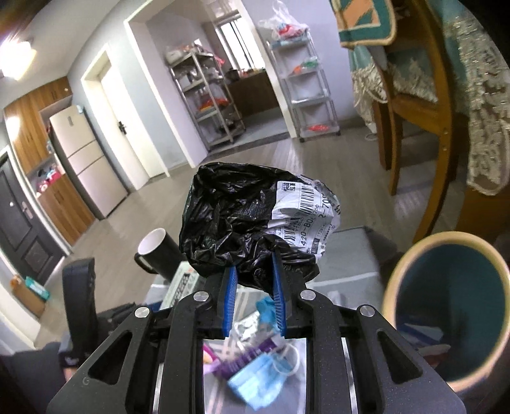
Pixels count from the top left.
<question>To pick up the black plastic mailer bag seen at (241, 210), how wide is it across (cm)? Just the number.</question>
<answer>9.6</answer>
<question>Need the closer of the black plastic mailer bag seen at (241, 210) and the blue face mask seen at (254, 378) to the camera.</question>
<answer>black plastic mailer bag</answer>
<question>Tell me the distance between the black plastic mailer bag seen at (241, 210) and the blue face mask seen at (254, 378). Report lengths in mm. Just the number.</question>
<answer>221</answer>
